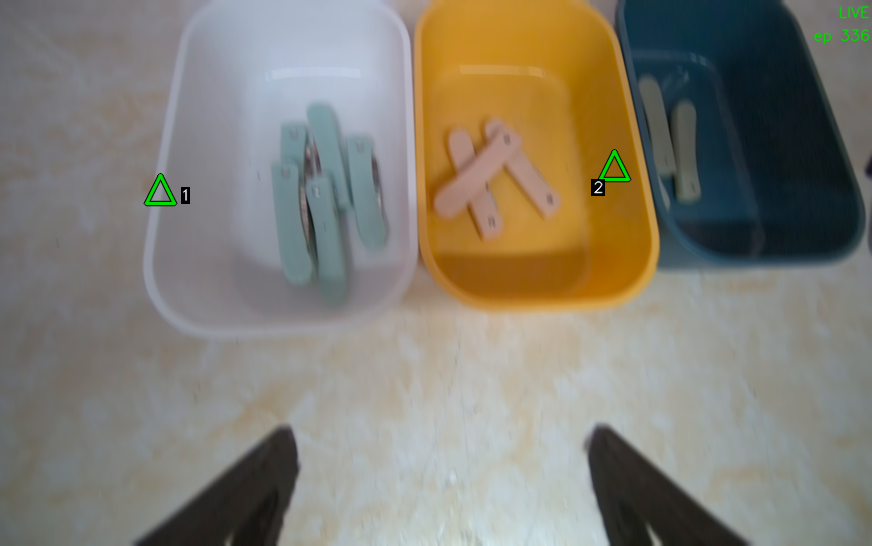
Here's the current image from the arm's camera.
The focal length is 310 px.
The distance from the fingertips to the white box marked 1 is 0.222m.
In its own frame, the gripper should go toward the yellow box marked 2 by 0.140m right and 0.048m up.
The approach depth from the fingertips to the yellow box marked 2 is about 0.189m.
